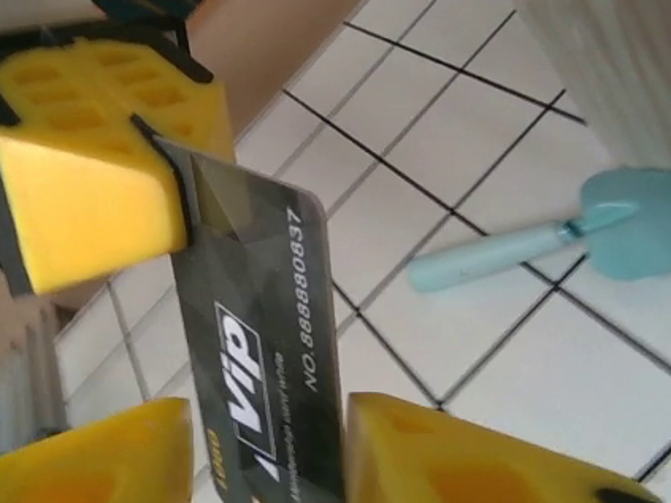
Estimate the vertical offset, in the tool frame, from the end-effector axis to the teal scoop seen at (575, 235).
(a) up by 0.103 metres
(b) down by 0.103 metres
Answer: (b)
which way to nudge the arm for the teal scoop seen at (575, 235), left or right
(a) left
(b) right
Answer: (b)
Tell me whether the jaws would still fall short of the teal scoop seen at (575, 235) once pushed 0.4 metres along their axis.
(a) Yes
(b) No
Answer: (b)
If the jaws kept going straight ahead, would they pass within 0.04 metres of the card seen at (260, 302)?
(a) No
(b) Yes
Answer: (b)
